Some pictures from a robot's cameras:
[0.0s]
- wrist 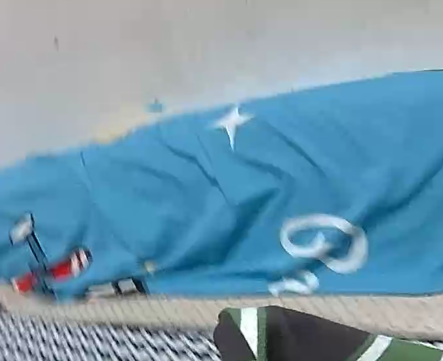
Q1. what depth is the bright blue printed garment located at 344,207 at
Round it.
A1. 37 cm.

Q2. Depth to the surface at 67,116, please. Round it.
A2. 65 cm.

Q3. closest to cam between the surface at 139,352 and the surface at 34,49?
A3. The surface at 139,352.

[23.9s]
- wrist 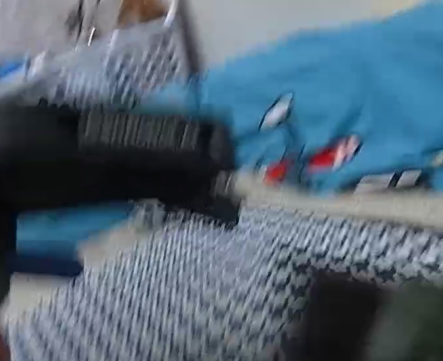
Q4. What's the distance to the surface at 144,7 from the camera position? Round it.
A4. 82 cm.

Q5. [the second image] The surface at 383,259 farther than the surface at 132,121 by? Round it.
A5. 20 cm.

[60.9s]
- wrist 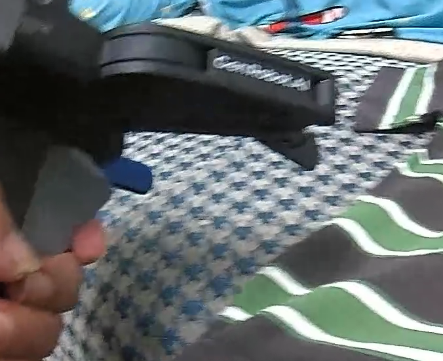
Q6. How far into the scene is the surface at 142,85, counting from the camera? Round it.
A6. 15 cm.

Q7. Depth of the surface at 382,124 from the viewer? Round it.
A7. 43 cm.

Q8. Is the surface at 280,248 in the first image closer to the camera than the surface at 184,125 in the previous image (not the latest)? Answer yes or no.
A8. No.

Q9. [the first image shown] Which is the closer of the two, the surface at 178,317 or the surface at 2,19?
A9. The surface at 178,317.

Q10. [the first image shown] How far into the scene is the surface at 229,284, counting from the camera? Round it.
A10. 42 cm.

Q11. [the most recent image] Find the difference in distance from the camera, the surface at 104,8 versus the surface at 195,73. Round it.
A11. 61 cm.

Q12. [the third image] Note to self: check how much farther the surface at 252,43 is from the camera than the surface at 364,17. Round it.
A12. 14 cm.

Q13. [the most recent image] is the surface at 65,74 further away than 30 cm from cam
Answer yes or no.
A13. No.

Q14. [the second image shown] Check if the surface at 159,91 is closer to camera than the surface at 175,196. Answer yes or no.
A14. No.

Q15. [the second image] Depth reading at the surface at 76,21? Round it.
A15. 124 cm.

